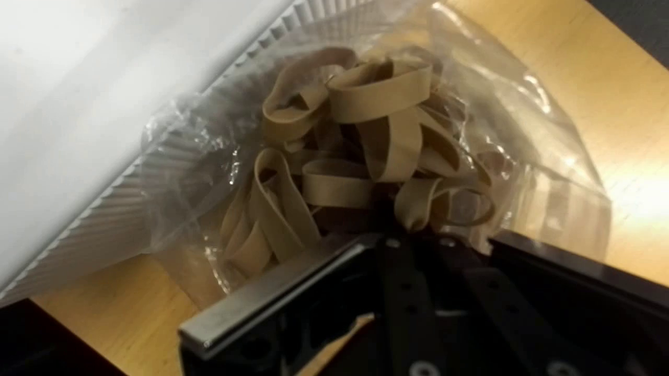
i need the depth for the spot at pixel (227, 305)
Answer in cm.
9.9 centimetres
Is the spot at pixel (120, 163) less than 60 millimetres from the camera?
no
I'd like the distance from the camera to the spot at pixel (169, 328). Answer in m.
0.315 metres
